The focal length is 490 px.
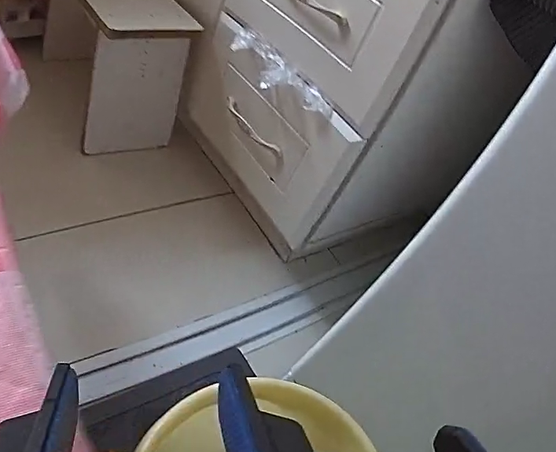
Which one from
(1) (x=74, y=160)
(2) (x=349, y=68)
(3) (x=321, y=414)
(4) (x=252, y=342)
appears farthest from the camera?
(1) (x=74, y=160)

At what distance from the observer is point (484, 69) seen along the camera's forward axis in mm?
588

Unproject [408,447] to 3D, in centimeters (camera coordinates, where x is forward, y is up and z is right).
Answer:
(45.3, -22.0, 14.7)

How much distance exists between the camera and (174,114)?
866 mm

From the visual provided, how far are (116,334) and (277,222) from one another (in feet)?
0.974

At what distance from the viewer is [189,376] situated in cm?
62.8

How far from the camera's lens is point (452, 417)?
40.7 centimetres

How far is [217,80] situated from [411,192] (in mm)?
375

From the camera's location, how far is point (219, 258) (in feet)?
2.568

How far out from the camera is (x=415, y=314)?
1.379ft

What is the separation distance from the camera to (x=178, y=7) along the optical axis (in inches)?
30.79

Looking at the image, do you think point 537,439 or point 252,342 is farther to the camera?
point 252,342

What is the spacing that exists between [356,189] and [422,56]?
220 mm

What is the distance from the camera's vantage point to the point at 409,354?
0.434 meters

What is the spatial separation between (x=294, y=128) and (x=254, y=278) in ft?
0.842

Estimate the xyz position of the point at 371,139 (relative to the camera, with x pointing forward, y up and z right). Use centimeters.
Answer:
(60.7, 10.9, 12.3)

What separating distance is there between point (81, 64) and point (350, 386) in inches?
34.96

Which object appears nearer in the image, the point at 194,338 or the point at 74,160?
the point at 194,338

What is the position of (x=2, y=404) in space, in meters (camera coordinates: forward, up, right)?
(0.123, -0.056, -0.082)

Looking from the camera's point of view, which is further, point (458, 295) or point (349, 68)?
point (349, 68)

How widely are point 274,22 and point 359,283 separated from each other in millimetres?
479

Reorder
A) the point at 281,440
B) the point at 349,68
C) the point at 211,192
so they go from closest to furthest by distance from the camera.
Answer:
1. the point at 281,440
2. the point at 349,68
3. the point at 211,192

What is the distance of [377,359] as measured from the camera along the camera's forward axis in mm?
463
